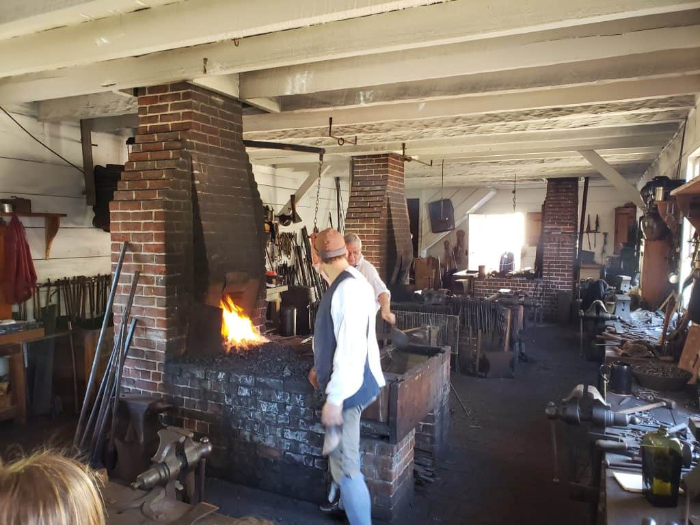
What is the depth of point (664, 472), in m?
2.273
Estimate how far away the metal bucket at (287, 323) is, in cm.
589.5
